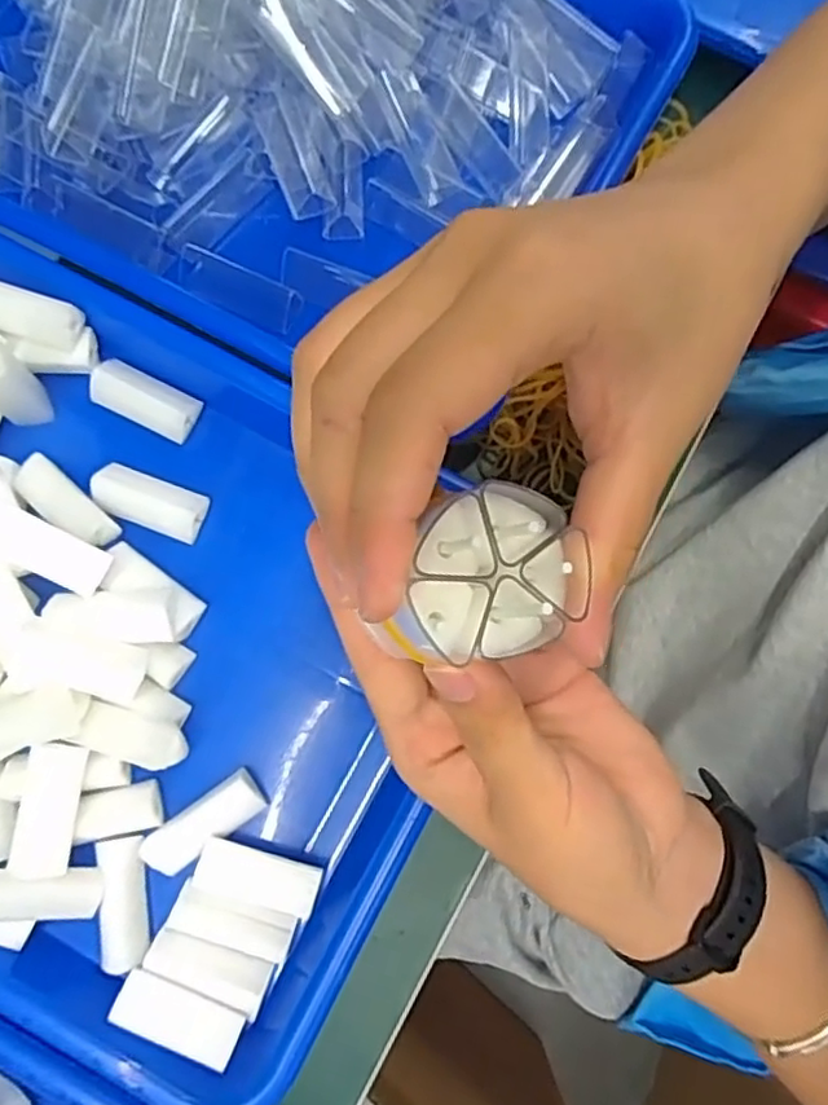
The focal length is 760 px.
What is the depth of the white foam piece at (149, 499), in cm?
31.9
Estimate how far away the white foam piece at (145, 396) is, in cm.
32.9
